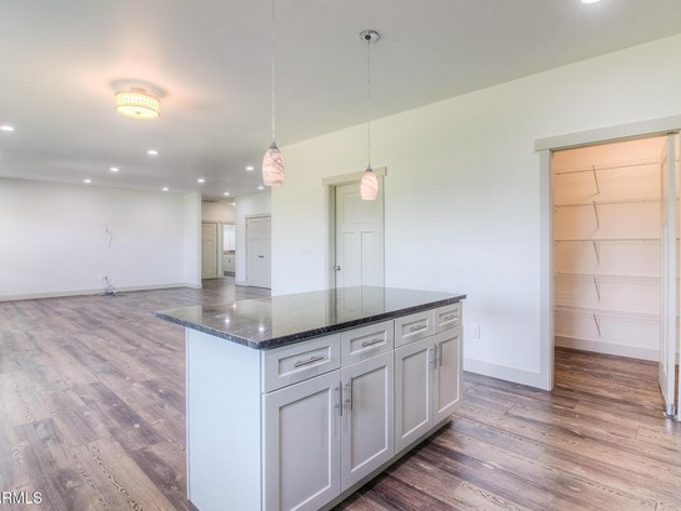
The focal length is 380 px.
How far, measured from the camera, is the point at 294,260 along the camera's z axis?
553 centimetres

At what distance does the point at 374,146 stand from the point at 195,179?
5.27 meters

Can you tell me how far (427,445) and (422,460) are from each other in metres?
0.18

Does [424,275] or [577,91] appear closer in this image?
[577,91]

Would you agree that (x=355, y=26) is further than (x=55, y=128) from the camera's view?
No

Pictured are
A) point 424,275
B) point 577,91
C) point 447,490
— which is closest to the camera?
point 447,490

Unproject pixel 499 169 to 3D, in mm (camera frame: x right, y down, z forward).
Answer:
(1465, -799, 3543)

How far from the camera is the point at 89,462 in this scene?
2.16 m

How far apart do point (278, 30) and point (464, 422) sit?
3040 millimetres

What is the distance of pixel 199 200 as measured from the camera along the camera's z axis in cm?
1016

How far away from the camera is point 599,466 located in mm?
2182

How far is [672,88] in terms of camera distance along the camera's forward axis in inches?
109

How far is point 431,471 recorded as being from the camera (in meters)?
2.13

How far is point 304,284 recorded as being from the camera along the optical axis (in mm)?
5416

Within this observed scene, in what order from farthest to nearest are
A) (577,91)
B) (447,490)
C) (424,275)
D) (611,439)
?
(424,275)
(577,91)
(611,439)
(447,490)

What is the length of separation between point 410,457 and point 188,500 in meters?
1.24

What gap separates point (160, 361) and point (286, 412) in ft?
10.1

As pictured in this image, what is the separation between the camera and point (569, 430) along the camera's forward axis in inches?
102

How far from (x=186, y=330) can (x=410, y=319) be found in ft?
3.94

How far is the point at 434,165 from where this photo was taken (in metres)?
3.97

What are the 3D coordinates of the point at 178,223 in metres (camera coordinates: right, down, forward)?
(-4.58, -0.92, 10.58)

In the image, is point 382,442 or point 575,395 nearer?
point 382,442

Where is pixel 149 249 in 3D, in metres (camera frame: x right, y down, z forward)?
(-5.13, -0.17, 10.05)
